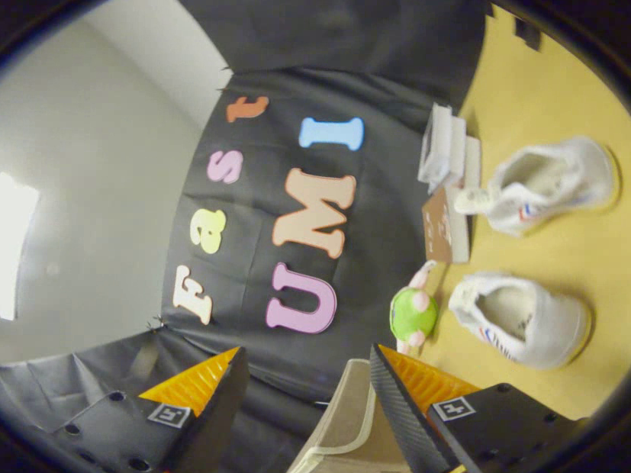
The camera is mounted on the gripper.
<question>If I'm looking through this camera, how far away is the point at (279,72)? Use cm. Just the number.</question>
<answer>109.6</answer>
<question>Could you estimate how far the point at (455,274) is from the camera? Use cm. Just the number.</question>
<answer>51.3</answer>
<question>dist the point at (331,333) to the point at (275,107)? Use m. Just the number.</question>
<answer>1.290</answer>
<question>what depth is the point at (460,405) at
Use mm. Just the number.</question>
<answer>57</answer>
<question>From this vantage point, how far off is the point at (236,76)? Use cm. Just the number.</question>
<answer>117.9</answer>
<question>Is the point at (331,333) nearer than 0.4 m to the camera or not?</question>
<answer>no</answer>
